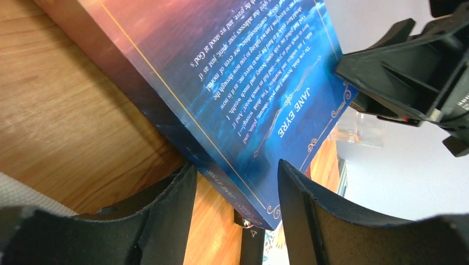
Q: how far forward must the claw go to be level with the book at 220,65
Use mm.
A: That'd be 18 mm.
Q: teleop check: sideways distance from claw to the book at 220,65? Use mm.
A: For the book at 220,65: 7 mm left.
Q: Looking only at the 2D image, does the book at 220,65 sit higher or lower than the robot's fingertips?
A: The book at 220,65 is higher in the 2D image.
